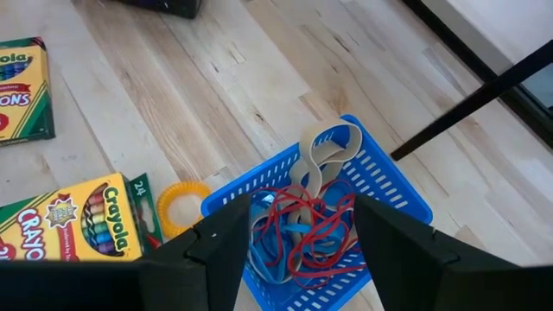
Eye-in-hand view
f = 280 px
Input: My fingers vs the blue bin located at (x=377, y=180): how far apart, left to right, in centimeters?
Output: 8.0 cm to the right
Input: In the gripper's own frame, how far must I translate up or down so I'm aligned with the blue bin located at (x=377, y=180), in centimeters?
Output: 5.3 cm down
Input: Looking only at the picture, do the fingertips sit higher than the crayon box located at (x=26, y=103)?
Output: no
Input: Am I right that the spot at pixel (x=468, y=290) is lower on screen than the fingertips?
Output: yes
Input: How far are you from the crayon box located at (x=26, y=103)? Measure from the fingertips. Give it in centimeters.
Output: around 28.1 cm
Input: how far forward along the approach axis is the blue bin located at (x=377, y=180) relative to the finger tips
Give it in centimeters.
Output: around 13.3 cm
